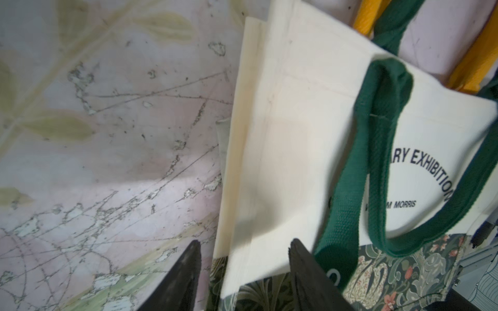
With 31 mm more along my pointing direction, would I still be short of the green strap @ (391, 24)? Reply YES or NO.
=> YES
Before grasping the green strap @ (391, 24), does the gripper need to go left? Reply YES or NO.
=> NO
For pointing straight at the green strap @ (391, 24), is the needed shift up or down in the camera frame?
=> up
